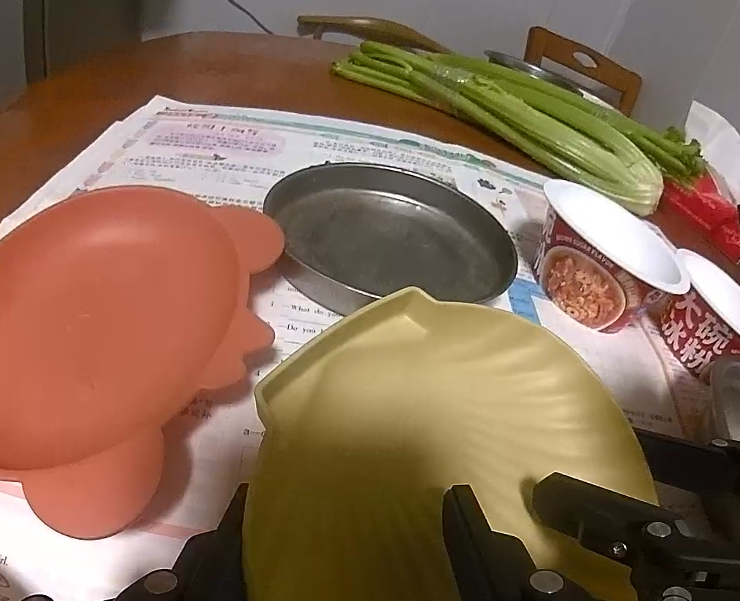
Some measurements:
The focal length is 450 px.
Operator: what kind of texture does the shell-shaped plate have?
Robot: fanned-out ridges
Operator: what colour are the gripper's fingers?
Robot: black
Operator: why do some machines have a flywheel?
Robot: a flywheel stores spinning energy so the machine keeps running smoothly.
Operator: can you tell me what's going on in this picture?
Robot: a gripper is over a wooden table covered with printed paper, with some plates, a round metal pan, paper cups and a bunch of celery on it.
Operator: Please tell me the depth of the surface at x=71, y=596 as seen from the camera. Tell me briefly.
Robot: I'd say 94 millimetres.
